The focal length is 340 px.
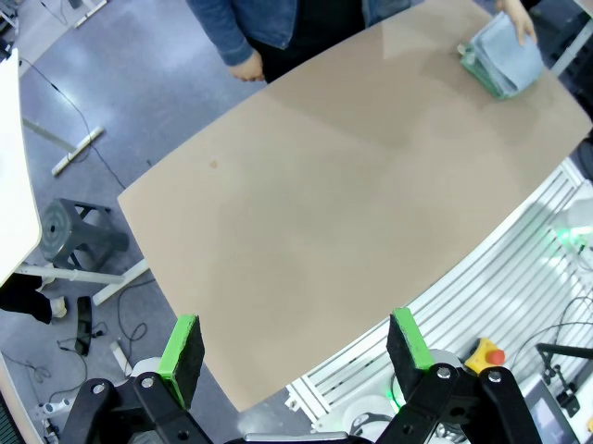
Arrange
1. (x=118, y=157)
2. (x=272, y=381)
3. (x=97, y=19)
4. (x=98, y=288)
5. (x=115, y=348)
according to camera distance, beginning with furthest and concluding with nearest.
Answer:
1. (x=97, y=19)
2. (x=118, y=157)
3. (x=98, y=288)
4. (x=115, y=348)
5. (x=272, y=381)

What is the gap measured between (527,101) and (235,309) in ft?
2.934

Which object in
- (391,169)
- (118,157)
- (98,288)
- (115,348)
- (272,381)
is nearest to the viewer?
(272,381)

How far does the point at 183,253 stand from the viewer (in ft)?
2.378

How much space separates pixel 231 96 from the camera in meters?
1.823

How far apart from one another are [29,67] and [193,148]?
3.172 meters

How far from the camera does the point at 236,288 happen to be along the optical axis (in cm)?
69.4

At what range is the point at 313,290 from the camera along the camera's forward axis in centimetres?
67.3

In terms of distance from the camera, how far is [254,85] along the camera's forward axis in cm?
181.8

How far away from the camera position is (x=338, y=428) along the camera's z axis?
71.7cm

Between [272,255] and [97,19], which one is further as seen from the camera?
[97,19]

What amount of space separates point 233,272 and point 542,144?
813 mm

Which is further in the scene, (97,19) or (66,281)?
(97,19)

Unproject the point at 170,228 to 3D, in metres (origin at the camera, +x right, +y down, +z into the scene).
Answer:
(-0.288, 0.000, 0.742)

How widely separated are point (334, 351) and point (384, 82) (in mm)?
627

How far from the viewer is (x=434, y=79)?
733 mm

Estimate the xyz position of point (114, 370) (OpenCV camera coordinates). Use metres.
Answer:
(-1.021, 0.802, 1.596)

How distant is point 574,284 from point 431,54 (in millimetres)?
758

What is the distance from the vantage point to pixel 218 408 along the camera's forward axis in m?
1.503

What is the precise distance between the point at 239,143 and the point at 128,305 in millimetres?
1347

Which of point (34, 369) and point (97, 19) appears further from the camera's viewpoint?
point (97, 19)

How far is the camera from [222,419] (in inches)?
58.56

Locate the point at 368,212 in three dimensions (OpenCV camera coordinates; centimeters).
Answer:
(15.3, -3.5, 69.0)
